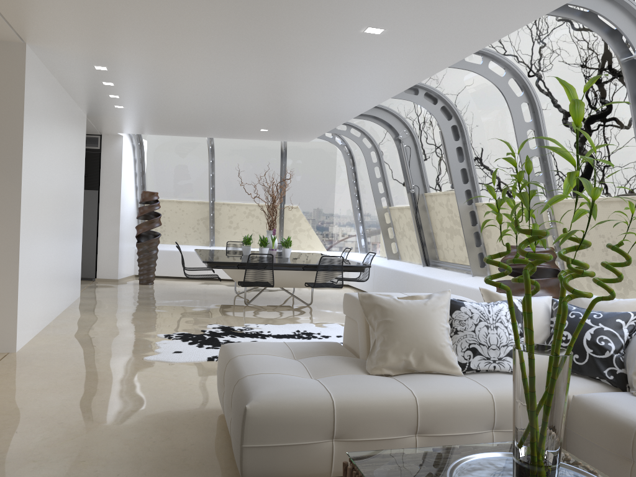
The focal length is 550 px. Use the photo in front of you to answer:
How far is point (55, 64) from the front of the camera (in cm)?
581

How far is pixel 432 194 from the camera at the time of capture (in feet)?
28.2

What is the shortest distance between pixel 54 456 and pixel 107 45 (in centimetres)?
365

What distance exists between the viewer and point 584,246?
2.04 metres

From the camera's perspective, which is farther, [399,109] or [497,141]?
[399,109]

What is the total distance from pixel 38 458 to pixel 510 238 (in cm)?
570

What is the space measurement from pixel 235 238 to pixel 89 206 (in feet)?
10.2

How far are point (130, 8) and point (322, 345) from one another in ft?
9.45

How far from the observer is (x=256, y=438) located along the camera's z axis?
2.67 meters

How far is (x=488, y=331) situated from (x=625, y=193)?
266 centimetres

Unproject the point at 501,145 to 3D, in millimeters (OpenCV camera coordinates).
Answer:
(2245, -1136, 6737)

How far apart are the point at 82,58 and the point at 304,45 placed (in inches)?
92.9

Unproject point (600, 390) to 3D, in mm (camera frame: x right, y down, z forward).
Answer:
(1655, 890, 3229)

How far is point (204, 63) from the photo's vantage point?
5501 mm

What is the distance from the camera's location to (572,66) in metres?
5.22

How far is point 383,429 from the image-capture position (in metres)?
2.83

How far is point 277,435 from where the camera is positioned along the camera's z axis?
8.82 feet

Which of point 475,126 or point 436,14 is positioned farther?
point 475,126

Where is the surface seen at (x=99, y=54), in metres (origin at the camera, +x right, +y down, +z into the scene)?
(-2.14, -1.80, 5.37)

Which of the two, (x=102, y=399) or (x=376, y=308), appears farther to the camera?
(x=102, y=399)

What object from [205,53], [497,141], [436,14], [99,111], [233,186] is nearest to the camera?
[436,14]

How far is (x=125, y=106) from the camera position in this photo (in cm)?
791

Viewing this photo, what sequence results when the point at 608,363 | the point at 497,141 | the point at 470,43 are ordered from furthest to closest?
the point at 497,141 > the point at 470,43 > the point at 608,363
